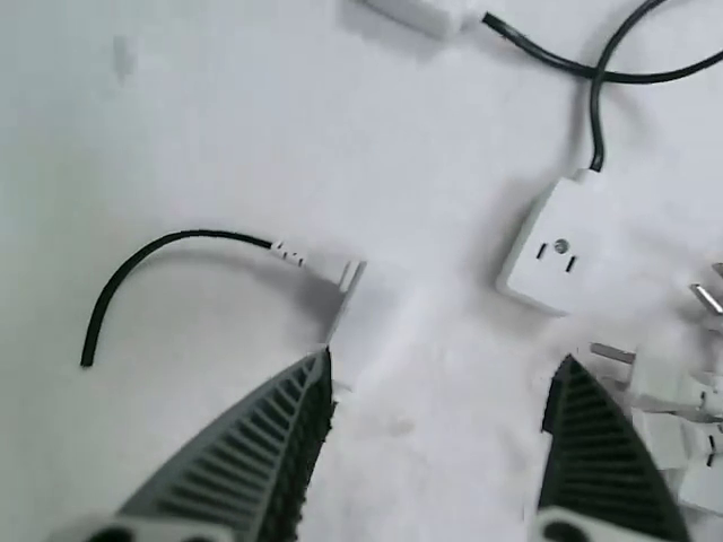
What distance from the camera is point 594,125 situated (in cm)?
19.2

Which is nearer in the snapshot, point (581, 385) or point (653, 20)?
point (581, 385)

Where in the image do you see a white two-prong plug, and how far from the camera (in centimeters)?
(340, 296), 20.9 centimeters

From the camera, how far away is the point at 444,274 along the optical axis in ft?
0.658

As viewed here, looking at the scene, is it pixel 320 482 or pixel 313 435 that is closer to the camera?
pixel 313 435

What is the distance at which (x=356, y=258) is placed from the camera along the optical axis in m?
0.205

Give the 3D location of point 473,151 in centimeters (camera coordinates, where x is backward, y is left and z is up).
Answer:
(-19.8, -4.8, 4.3)

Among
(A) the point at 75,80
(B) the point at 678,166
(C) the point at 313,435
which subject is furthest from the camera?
(A) the point at 75,80

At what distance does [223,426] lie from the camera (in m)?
0.099

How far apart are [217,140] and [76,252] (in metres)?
0.077

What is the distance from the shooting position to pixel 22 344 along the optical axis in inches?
8.75

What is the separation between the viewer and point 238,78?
0.208m

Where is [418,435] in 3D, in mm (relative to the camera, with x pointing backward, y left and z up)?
(-204, -27, -68)

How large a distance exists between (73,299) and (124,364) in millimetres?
35

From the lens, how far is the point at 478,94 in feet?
0.650

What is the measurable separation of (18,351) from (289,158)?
0.144 meters

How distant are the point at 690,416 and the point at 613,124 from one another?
10.7cm

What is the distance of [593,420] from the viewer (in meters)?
0.101

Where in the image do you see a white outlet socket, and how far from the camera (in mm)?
(552, 255), 190 mm

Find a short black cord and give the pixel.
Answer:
[170, 238]
